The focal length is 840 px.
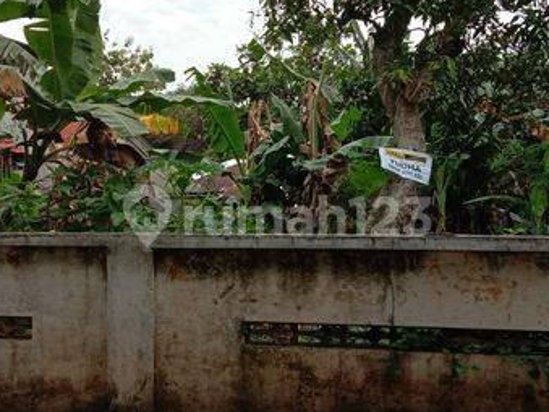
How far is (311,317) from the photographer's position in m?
5.05

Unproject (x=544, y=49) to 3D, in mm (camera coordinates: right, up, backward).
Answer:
(2091, 1207, -6461)

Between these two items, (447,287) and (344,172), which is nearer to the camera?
(447,287)

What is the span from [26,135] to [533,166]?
408 centimetres

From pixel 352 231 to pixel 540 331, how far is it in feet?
7.11

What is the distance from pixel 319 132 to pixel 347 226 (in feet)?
3.14

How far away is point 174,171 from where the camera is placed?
6.11 meters

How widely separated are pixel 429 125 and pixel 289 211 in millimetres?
1587

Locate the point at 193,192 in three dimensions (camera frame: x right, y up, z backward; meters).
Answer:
(-0.63, 0.11, -6.55)

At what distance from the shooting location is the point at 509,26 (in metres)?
6.44

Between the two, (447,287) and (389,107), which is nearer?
(447,287)

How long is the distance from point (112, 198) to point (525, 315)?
275 cm

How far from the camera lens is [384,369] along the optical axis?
4.97 m

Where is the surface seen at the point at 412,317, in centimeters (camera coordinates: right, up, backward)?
(82, -66, -495)

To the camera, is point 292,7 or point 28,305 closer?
point 28,305

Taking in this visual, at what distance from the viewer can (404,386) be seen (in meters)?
4.95

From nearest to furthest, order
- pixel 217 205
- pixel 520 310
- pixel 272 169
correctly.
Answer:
pixel 520 310 < pixel 217 205 < pixel 272 169

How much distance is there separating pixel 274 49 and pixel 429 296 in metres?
3.08

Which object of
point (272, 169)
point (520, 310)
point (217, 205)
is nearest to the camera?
point (520, 310)

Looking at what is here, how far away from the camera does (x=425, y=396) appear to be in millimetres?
4930

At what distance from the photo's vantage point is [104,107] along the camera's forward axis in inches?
246

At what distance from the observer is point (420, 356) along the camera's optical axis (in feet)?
16.2

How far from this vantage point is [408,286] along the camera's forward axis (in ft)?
16.3
